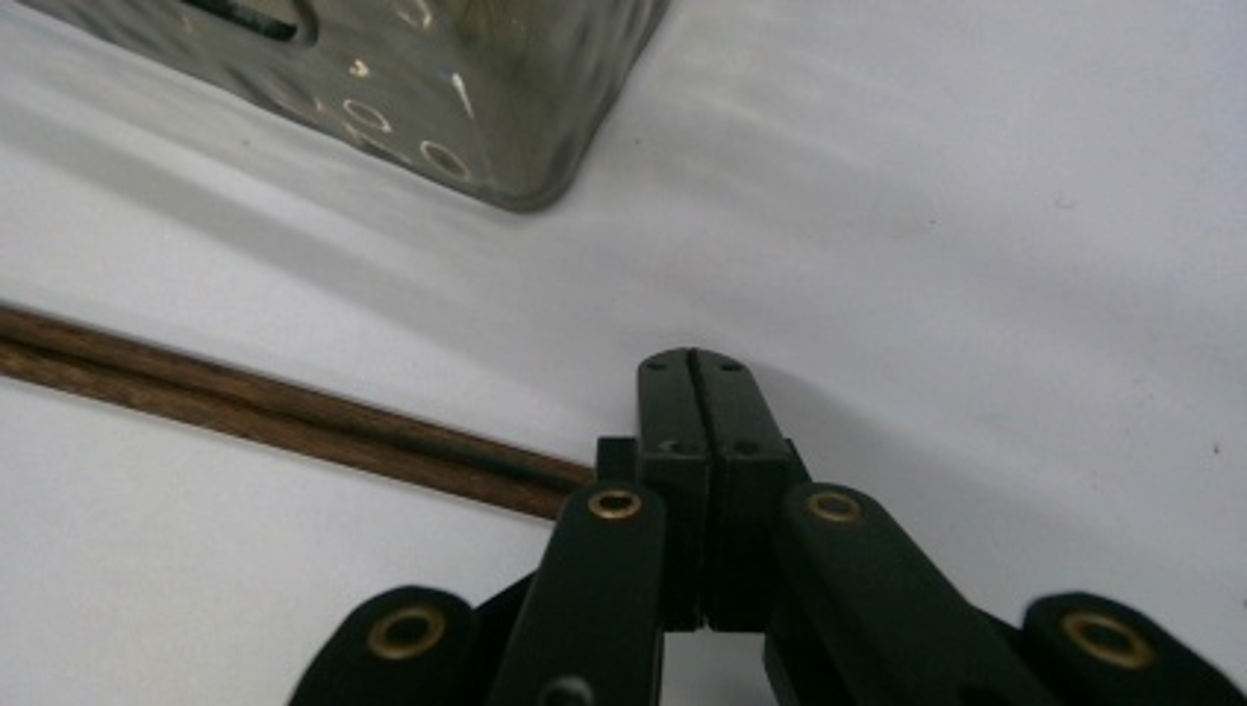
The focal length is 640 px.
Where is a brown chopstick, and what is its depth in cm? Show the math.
Pixel: (63, 357)
Edges: (281, 445), (296, 386)
Size in pixels = √((296 − 281)² + (445 − 386)²) = 61 px
True size ≈ 1.1 cm
Depth = focal length × true size / size in pixels = 640 × 1.1 / 61 = 11.5 cm
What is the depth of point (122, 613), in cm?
10.3
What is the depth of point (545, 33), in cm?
9.3
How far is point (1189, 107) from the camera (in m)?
0.132
